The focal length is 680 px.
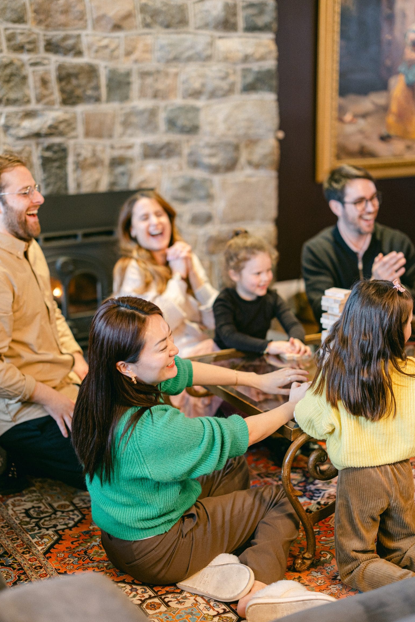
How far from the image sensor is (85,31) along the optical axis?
146 inches

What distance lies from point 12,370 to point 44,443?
32cm

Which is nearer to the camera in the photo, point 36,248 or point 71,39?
point 36,248

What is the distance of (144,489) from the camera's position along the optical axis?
6.14 ft

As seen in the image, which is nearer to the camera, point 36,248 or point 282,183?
point 36,248

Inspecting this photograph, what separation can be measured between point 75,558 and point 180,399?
906 millimetres

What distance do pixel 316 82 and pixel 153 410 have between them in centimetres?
331

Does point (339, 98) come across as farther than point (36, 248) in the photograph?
Yes

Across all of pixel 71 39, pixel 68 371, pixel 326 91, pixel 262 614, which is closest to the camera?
pixel 262 614

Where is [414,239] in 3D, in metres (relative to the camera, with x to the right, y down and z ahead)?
(1.59, -0.55, 5.18)

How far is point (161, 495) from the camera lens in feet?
6.19

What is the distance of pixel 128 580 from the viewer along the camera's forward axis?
6.81ft

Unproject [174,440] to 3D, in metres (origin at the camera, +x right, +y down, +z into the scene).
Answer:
(-0.09, 0.34, 1.80)

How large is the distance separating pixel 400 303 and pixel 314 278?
4.41 ft

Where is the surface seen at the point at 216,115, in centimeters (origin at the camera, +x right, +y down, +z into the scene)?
(5, -117, 404)

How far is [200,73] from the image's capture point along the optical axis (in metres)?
3.96

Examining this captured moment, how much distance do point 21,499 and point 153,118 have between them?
235cm

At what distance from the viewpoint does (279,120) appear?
14.8ft

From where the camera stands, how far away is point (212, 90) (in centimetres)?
399

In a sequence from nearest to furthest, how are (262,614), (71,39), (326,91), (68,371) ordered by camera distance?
(262,614) → (68,371) → (71,39) → (326,91)

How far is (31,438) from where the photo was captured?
253 centimetres

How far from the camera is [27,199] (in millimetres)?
2537

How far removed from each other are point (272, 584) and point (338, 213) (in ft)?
6.07
